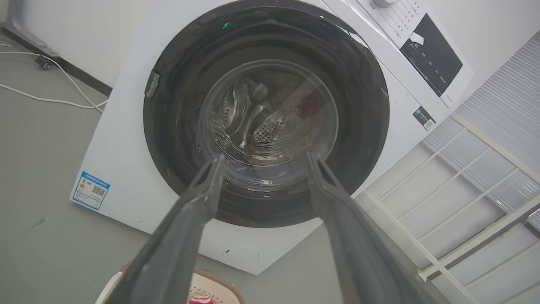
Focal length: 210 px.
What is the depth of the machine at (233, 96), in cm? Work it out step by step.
Real size ≈ 63.3 cm
Endpoints: (128, 53), (395, 162)
Apparent size = sqrt((395 - 128)^2 + (162 - 53)^2) = 288 px
Distance from the camera = focal length * real size / apparent size = 210 * 63.3 / 288 = 46.2 cm
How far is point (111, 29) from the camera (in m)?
0.843
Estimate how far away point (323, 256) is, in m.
1.088
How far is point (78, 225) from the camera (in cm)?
51.8
